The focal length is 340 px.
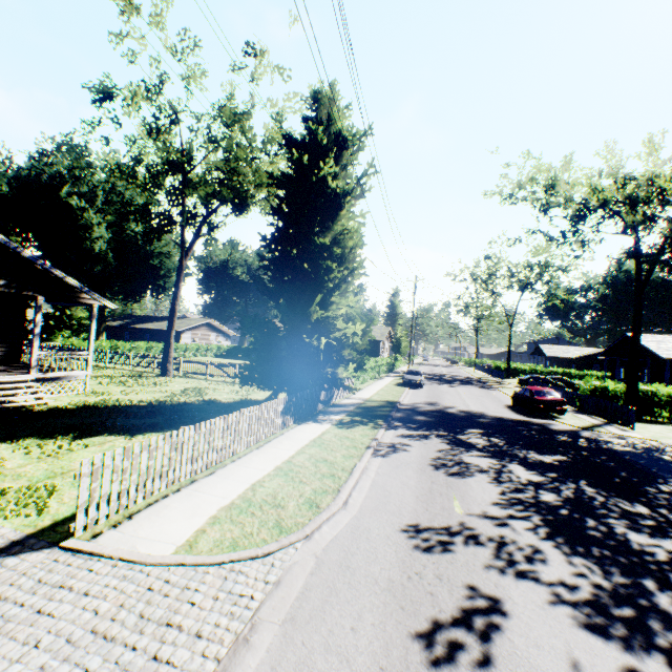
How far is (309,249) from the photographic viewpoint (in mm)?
15516

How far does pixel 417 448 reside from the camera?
11.9 meters

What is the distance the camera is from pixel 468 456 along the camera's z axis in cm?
1145

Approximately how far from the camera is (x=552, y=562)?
5789mm

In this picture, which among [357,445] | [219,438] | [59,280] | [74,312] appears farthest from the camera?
[74,312]

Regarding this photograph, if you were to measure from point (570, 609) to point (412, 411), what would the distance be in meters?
14.5

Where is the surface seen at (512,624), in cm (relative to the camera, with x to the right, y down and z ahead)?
(229, 374, 436)

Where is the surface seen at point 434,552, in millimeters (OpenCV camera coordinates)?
(1686, 3723, 5770)

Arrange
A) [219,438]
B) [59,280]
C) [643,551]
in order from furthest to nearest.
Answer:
[59,280]
[219,438]
[643,551]

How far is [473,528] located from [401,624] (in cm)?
315

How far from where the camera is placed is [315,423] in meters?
13.9

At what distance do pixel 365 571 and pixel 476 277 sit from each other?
59128 millimetres

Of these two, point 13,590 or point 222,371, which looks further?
point 222,371

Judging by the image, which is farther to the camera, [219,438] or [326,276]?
[326,276]

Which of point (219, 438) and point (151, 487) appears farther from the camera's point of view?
point (219, 438)

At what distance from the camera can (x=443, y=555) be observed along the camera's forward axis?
18.7 ft

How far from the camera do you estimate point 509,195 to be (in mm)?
27641

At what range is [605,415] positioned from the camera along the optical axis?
2092 cm

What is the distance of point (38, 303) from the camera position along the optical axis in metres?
14.5

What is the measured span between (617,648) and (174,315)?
1047 inches

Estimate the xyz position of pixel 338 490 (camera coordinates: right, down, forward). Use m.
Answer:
(0.06, 3.55, 7.70)

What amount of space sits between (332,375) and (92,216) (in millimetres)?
36649

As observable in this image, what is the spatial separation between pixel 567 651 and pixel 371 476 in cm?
535
